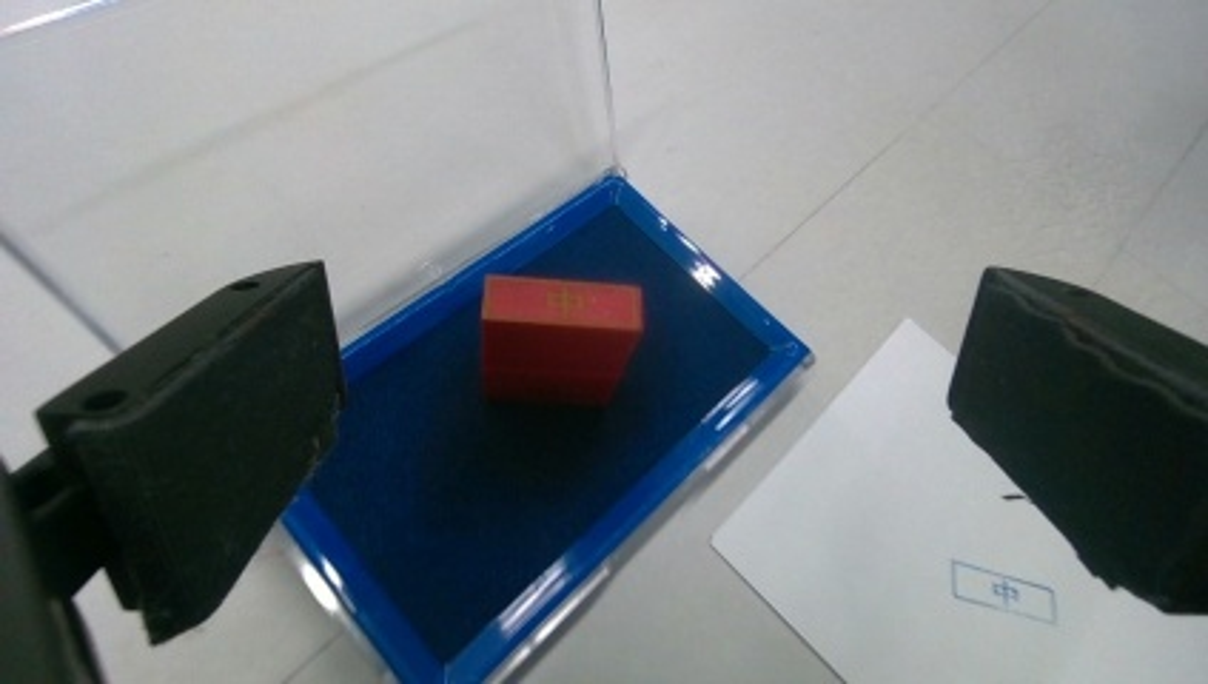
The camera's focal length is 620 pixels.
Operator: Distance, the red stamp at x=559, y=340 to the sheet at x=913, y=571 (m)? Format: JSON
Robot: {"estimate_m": 0.120}
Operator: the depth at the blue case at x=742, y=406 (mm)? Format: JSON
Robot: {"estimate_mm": 168}
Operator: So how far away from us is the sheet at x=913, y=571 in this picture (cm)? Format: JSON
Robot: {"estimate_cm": 16.9}
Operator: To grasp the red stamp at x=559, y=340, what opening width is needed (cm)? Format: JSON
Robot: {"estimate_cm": 3.3}
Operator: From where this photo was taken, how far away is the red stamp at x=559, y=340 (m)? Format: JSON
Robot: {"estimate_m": 0.131}
